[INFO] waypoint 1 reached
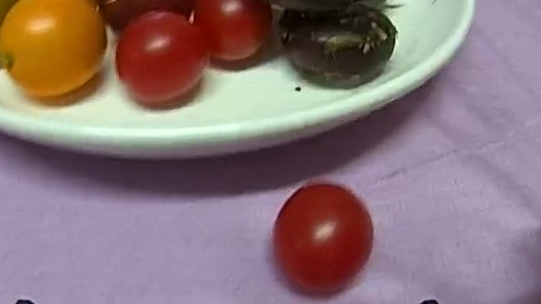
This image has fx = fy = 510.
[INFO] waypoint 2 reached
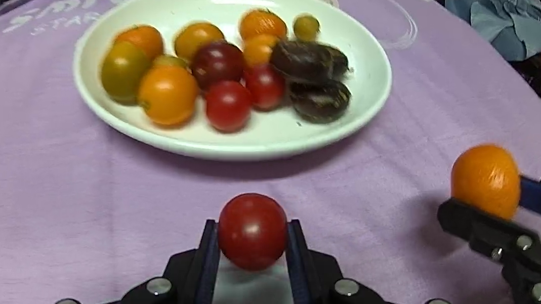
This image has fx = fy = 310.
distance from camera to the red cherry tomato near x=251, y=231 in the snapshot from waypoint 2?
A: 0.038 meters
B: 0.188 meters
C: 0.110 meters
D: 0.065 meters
C
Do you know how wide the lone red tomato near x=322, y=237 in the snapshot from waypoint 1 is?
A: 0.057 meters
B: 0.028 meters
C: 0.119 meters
B
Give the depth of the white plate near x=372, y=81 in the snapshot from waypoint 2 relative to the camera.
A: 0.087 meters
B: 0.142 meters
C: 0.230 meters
C
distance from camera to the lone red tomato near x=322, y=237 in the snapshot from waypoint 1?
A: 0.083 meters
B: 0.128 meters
B
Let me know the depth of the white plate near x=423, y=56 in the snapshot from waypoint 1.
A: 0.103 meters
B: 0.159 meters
B
